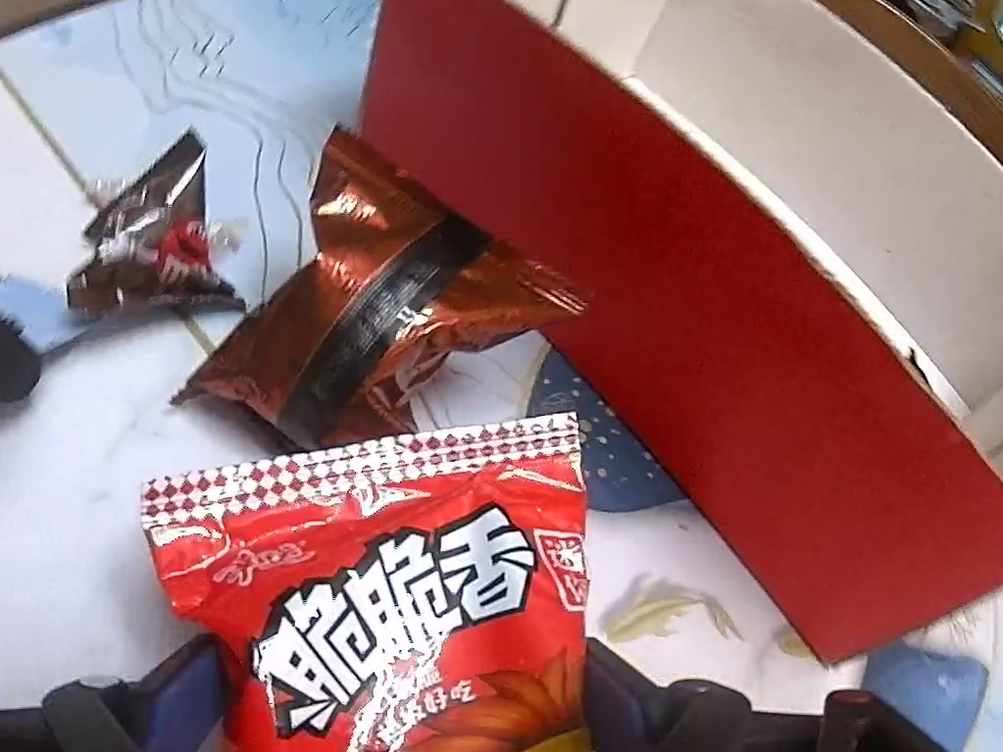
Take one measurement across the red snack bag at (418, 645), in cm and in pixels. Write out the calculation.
Real size ~ 6.7 cm
Edge pixels: (228, 671), (585, 624)
Apparent size = sqrt((585 - 228)**2 + (671 - 624)**2) = 360 px
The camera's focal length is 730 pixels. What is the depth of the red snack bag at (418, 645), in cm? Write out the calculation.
Depth = focal length * real size / apparent size = 730 * 6.7 / 360 = 13.6 cm
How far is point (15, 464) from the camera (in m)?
0.205
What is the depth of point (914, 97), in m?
0.251
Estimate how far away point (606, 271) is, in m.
0.216
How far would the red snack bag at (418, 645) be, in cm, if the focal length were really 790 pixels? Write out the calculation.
Depth = focal length * real size / apparent size = 790 * 6.7 / 360 = 14.7 cm
